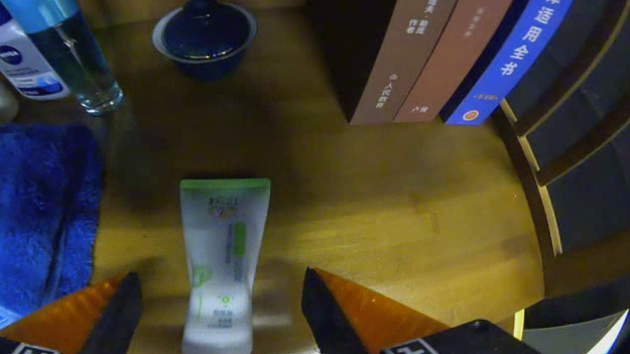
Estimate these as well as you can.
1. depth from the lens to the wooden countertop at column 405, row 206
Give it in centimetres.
roughly 22.2 centimetres
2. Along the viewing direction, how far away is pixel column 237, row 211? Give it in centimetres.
roughly 19.4 centimetres
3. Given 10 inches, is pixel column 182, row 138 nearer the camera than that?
yes
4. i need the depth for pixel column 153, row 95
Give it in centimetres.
roughly 23.1 centimetres
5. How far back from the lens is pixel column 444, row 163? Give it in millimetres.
roughly 240 millimetres
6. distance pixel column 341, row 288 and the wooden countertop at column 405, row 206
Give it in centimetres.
roughly 10.8 centimetres
